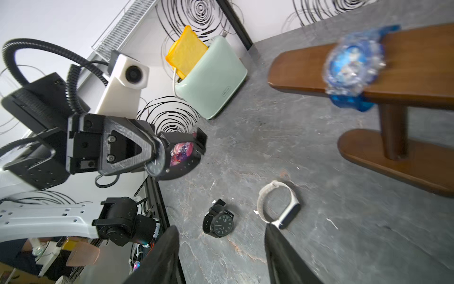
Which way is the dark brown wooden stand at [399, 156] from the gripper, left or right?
Right.
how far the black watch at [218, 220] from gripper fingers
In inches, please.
8.4 in.
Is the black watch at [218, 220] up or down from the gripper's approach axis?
Down.
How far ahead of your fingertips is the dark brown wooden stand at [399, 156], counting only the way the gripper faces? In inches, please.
3.8 in.
